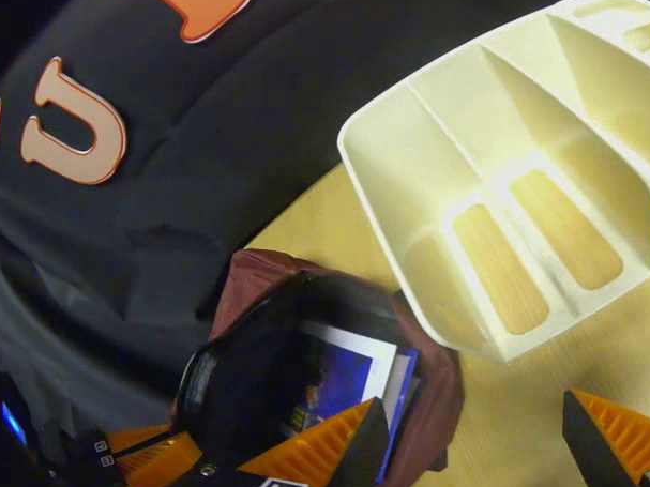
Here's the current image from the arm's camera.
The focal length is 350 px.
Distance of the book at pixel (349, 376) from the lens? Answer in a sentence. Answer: It's roughly 0.311 m from the lens.
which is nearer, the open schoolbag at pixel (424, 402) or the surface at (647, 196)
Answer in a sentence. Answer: The closer one is the surface at (647, 196).
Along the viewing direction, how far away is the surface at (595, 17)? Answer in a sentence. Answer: Its depth is about 0.176 m.
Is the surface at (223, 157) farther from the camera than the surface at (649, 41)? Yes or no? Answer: yes
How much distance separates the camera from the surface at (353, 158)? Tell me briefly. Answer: Looks like 0.315 m.
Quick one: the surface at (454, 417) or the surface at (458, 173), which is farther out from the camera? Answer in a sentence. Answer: The surface at (458, 173) is deeper.
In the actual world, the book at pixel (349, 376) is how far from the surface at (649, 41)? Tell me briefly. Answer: 0.447 m
